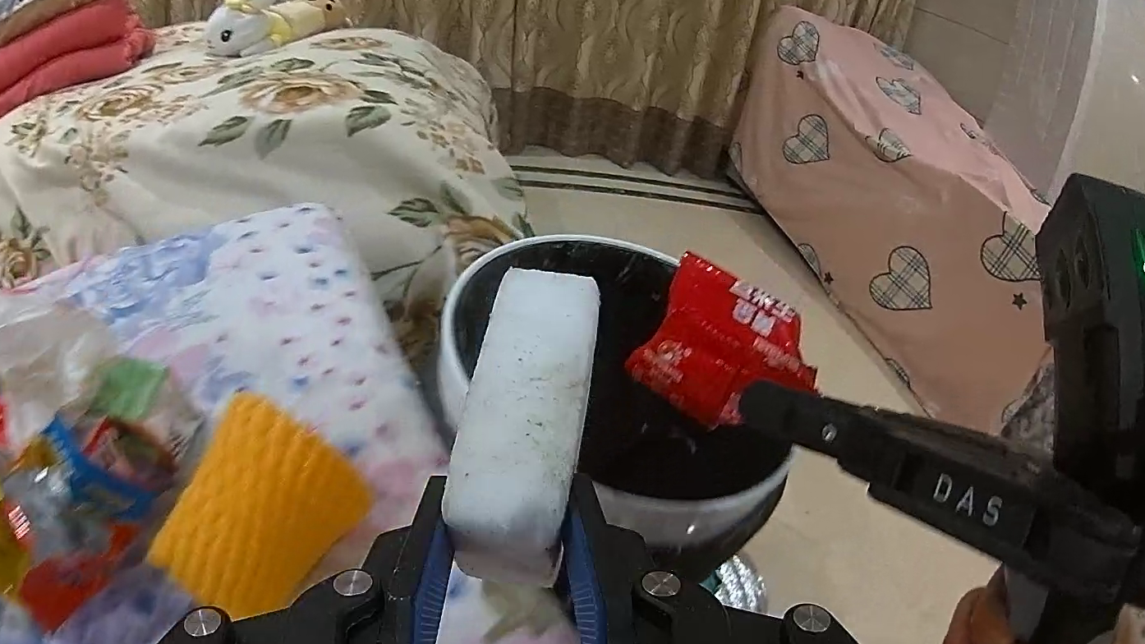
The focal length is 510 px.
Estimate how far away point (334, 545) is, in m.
0.191
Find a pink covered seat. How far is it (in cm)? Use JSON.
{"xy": [882, 216], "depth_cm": 109.0}
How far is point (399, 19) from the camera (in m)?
1.398
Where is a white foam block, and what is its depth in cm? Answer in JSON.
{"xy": [525, 421], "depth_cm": 11.1}
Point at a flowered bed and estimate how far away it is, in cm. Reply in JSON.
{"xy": [200, 150], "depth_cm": 56.1}
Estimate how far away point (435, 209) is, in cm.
64.2
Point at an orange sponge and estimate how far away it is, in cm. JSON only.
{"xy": [258, 503], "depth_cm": 15.1}
